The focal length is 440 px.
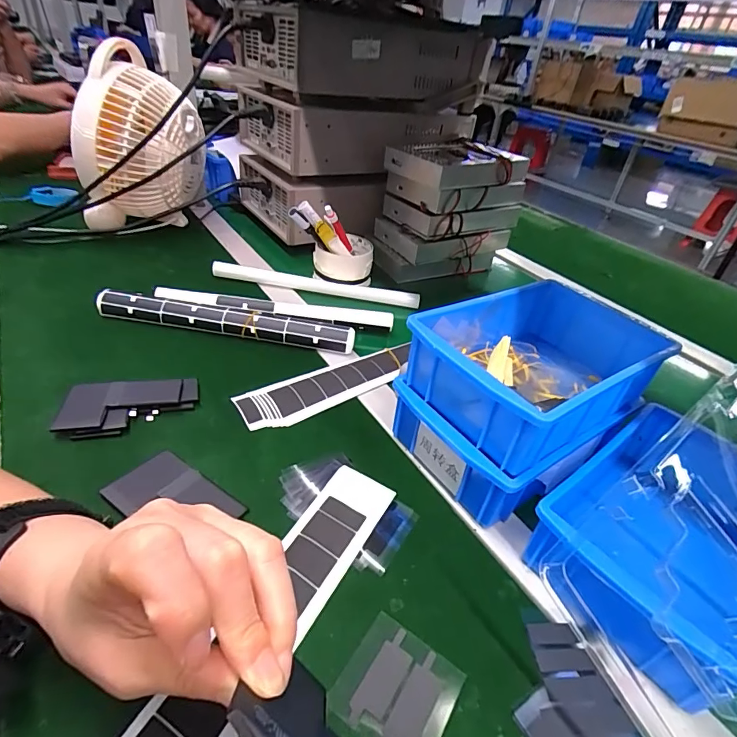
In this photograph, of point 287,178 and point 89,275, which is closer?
point 89,275

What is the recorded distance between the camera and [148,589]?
128mm

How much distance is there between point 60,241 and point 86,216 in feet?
0.174

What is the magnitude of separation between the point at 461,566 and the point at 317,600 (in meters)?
0.108

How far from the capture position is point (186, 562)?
5.34 inches

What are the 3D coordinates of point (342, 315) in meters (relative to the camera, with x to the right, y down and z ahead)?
(-0.033, -0.067, 0.552)

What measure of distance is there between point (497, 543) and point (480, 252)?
0.519 m

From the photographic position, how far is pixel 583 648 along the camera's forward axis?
286 millimetres

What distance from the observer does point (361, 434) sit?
0.421 m

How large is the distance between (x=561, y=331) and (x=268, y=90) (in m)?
0.548

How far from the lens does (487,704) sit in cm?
25.9

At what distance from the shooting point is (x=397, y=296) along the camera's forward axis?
624 millimetres

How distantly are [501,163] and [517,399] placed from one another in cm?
49.3

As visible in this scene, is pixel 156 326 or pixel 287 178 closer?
pixel 156 326

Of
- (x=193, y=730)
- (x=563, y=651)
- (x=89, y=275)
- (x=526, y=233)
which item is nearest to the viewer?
(x=193, y=730)

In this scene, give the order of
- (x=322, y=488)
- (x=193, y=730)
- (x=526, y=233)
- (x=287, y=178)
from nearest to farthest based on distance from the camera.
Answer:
(x=193, y=730), (x=322, y=488), (x=287, y=178), (x=526, y=233)

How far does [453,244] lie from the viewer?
683 mm

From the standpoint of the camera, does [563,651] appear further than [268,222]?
No

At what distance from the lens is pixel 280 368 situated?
0.472m

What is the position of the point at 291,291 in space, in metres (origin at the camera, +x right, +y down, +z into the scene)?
(-0.110, -0.110, 0.625)

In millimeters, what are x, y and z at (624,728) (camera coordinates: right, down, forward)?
(146, 205, 256)

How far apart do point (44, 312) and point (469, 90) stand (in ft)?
2.282

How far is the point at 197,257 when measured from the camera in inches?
26.06
